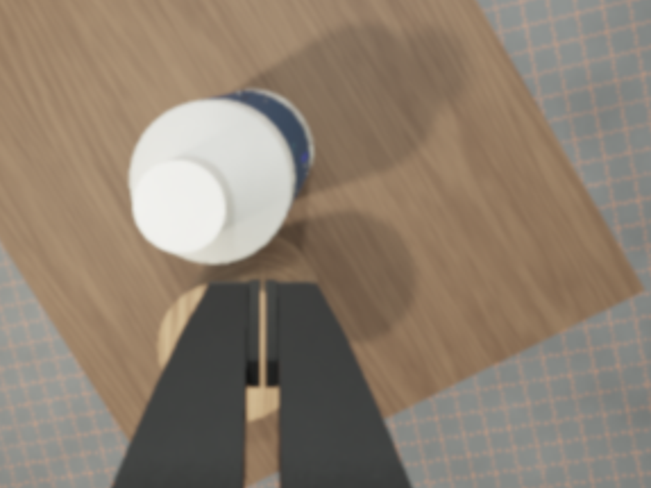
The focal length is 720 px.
Operator: Ranking the point at (341, 137) and the bottle at (225, 178) by distance from the camera, which comes out farther? Answer in a sentence.
Robot: It's the point at (341, 137).
Operator: depth of the point at (545, 307)
Answer in centimetres. Tell me briefly.
Robot: Depth: 37.4 cm.
Operator: Camera distance of the point at (488, 119)? Answer in centimetres. Answer in a sentence.
Robot: It's 35.2 cm away.
Operator: What's the camera depth reading for the point at (53, 21)? Answer in centimetres. Tell me briefly.
Robot: 35.3 cm from the camera.
Operator: i need the depth for the point at (563, 434)
Answer in centimetres. Tell me briefly.
Robot: 39.1 cm, roughly.
Operator: Estimate depth: the point at (37, 103). Answer in centimetres. Tell me briefly.
Robot: 36.5 cm, roughly.
